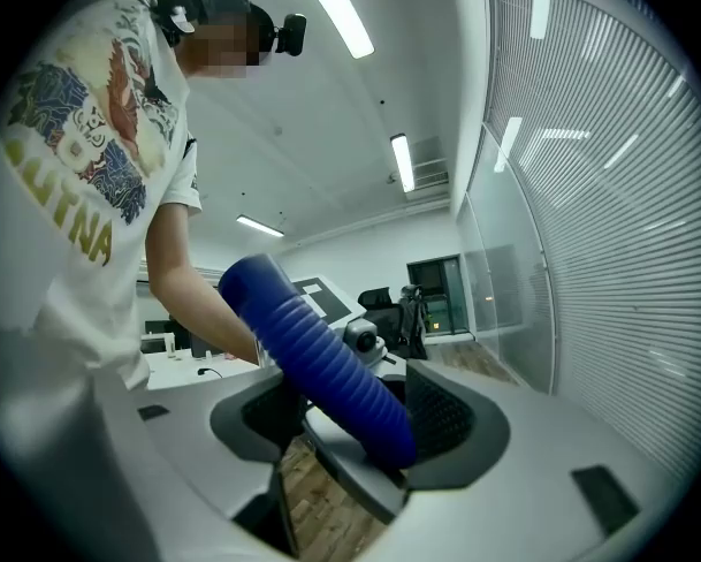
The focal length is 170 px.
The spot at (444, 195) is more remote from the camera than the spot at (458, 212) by 0.48 metres.
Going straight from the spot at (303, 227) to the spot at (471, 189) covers 4.42 metres.
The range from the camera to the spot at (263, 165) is 2.62 metres.
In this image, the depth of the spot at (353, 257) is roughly 4.49 metres.
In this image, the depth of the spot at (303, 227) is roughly 5.03 metres.
